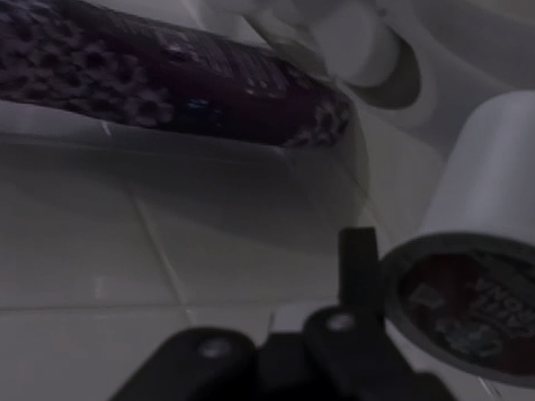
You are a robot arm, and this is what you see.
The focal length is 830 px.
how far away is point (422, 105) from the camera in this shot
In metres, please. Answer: approximately 0.236m
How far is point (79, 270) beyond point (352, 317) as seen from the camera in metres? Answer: approximately 0.229m
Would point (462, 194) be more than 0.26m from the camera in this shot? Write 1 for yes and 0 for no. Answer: 0
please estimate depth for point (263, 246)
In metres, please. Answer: approximately 0.416m
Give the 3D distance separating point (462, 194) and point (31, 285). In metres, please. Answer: approximately 0.231m
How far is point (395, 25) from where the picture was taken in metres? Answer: approximately 0.231m
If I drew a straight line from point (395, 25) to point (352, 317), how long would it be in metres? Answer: approximately 0.127m
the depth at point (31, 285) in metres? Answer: approximately 0.338m
